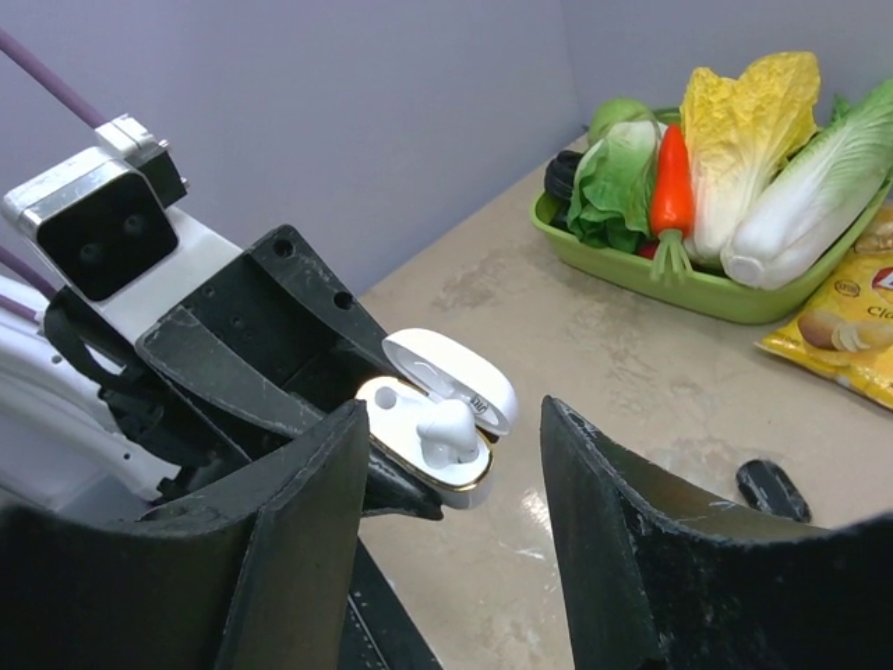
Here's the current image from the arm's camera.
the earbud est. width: 18 millimeters
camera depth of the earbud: 162 millimeters
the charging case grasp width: 47 millimeters
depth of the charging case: 169 millimeters
